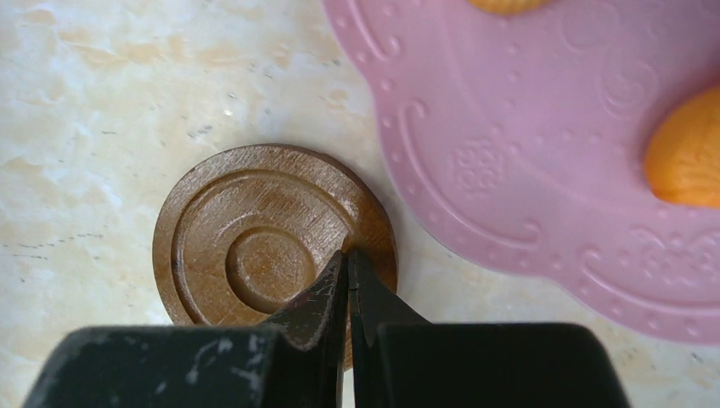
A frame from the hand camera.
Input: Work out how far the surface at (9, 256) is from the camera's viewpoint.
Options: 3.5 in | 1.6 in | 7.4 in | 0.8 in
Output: 7.4 in
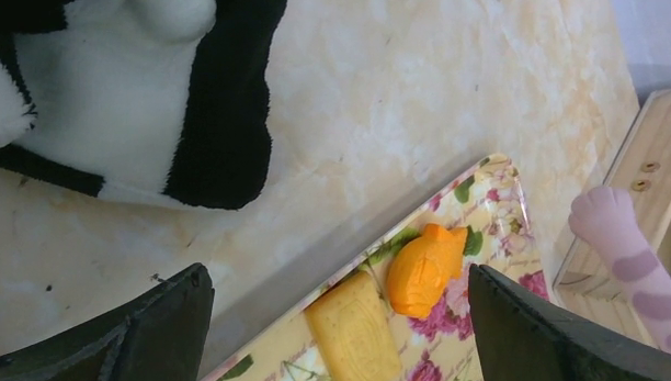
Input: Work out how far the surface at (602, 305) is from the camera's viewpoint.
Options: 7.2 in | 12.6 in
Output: 12.6 in
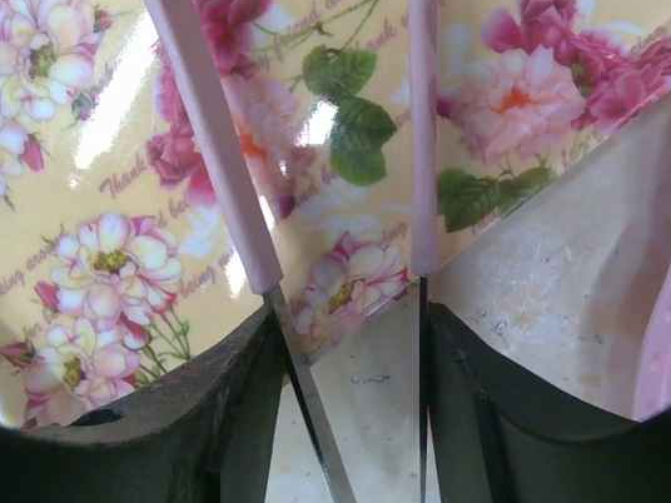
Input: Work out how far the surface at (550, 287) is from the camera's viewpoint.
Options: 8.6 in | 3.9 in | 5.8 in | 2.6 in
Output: 5.8 in
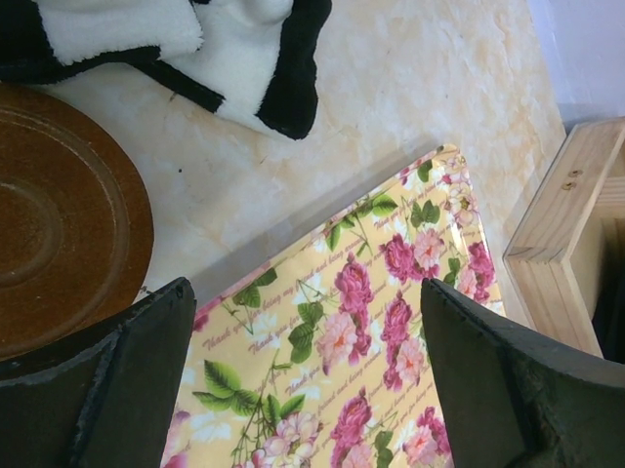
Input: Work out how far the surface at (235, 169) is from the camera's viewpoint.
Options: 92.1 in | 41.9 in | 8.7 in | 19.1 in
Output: 8.7 in
